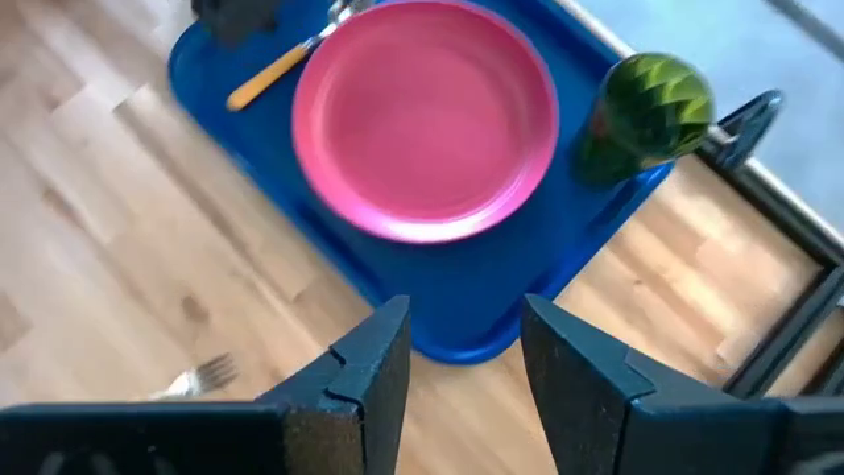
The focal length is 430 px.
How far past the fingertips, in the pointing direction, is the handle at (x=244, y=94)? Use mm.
around 368 mm

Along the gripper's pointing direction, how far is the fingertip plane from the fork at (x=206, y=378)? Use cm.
around 22.8 cm

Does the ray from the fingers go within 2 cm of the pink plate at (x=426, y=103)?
no

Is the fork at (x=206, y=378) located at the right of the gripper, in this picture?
no

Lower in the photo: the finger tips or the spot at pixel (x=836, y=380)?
the spot at pixel (x=836, y=380)

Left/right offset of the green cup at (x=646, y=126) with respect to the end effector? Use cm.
right: 16.5 cm

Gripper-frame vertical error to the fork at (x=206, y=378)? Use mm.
down: 204 mm

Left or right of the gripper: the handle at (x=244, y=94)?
left

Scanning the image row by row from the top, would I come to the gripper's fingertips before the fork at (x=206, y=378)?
yes

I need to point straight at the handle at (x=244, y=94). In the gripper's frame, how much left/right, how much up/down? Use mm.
left: 203 mm, then up: 41 mm

